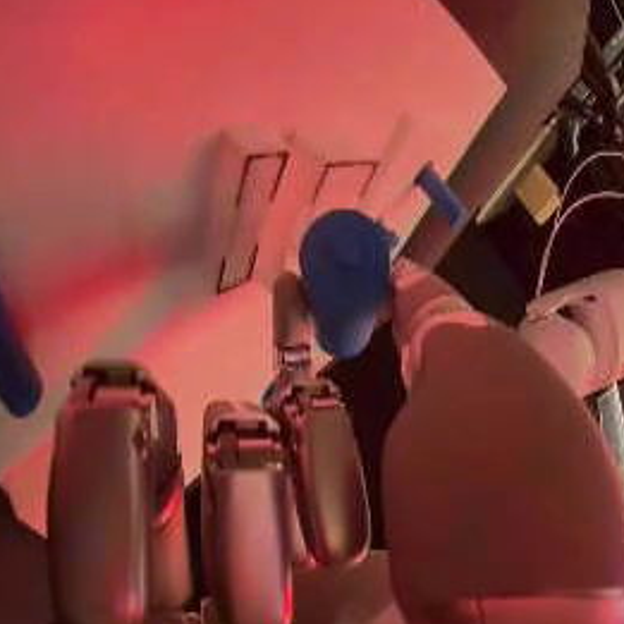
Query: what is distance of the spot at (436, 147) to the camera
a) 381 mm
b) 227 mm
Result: b
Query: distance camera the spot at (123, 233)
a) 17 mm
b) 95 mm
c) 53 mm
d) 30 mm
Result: b
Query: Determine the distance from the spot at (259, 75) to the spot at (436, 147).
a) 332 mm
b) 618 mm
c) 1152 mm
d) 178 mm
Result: d
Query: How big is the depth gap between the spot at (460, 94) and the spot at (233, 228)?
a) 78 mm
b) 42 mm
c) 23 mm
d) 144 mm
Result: a
